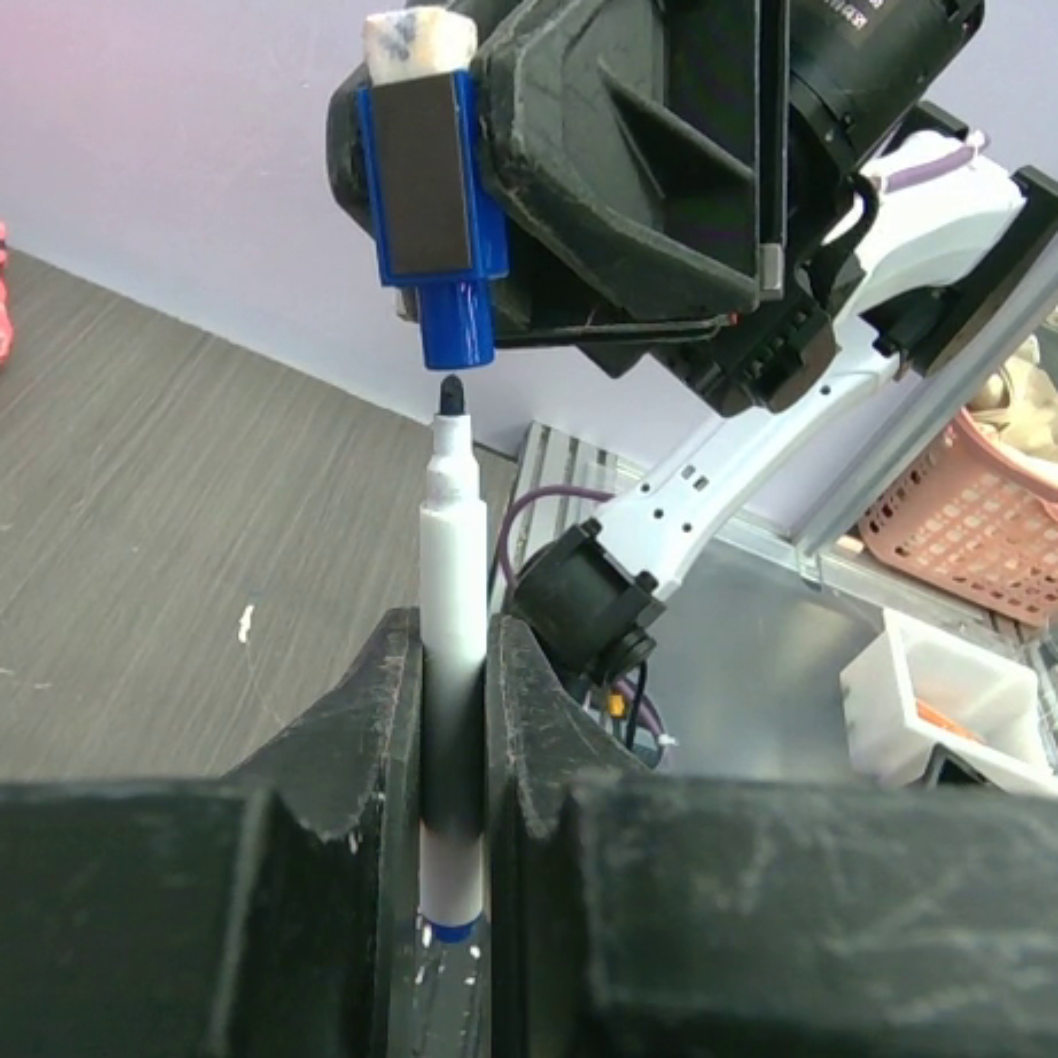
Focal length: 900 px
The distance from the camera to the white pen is 11.7 centimetres.
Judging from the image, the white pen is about 8.1 centimetres long.
